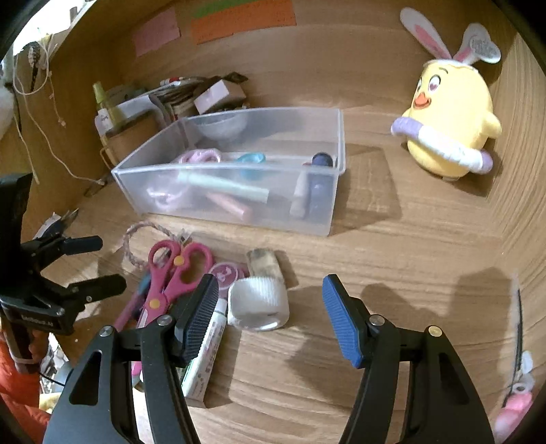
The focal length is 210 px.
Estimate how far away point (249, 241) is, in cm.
20.0
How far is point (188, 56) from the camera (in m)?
0.313
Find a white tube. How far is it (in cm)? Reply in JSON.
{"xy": [205, 355], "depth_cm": 11.5}
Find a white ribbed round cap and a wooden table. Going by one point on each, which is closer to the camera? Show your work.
White ribbed round cap: at (258, 304), depth ≈ 11.8 cm
Wooden table: at (392, 246), depth ≈ 17.0 cm
Compare the depths: 11.8 < 17.0
Closer to the camera: white ribbed round cap
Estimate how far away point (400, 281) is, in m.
0.145
